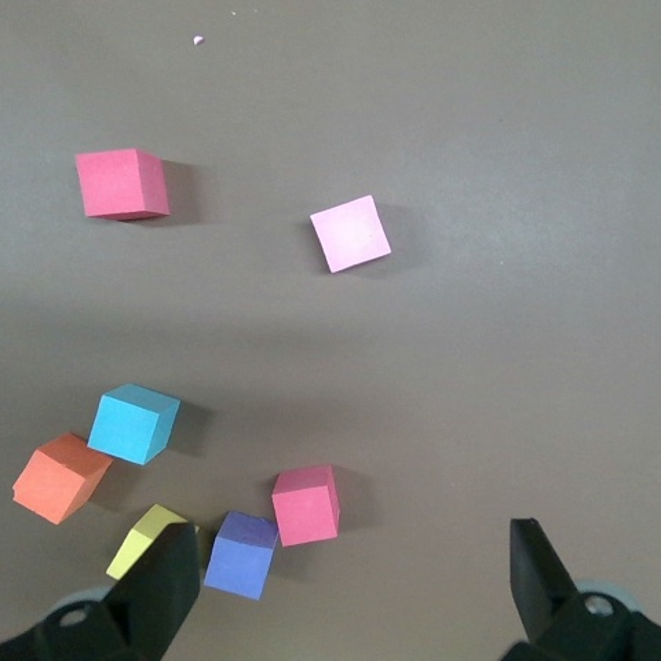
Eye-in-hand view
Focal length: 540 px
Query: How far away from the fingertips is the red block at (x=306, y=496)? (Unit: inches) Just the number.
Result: 16.1
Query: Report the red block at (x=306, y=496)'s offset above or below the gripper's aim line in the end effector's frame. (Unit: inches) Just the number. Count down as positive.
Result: 6.1
